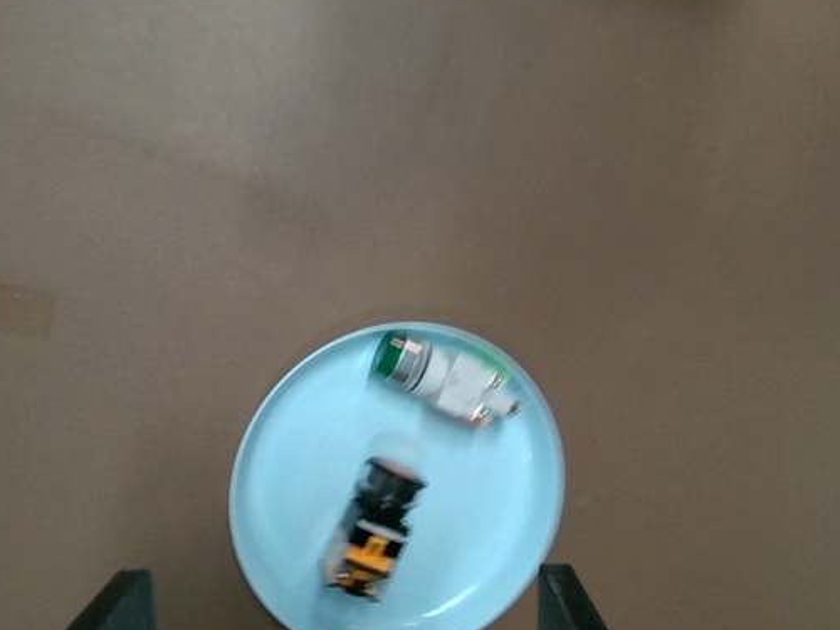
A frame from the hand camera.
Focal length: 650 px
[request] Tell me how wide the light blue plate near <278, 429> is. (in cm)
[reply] About 18.7 cm
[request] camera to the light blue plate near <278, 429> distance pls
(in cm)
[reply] About 34.6 cm
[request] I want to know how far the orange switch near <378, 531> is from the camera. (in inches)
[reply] About 13.1 in
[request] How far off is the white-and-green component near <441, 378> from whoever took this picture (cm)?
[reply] About 33.7 cm
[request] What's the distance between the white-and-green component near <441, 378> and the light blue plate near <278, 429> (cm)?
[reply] About 9.0 cm
